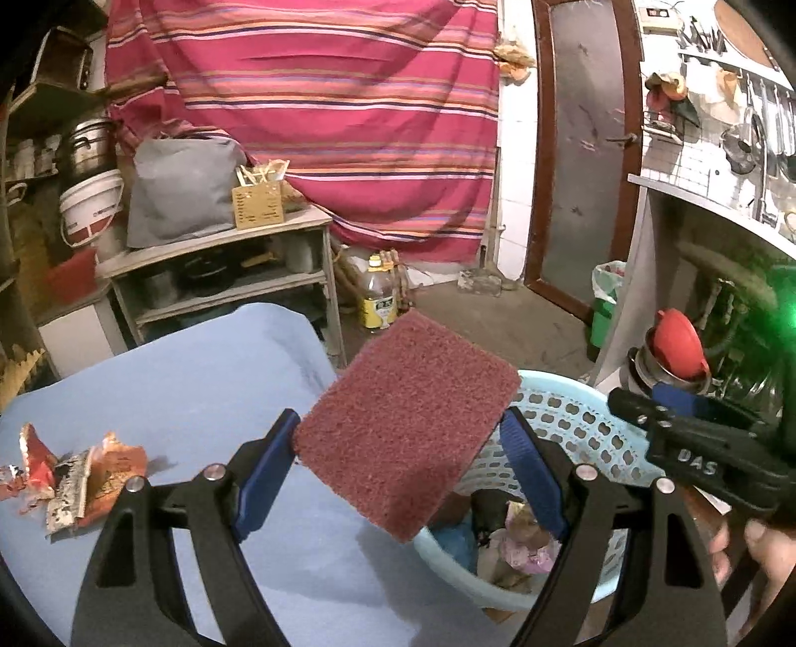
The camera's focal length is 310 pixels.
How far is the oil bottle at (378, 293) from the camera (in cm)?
126.0
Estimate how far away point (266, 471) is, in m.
0.078
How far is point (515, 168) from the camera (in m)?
1.489
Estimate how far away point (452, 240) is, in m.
1.568
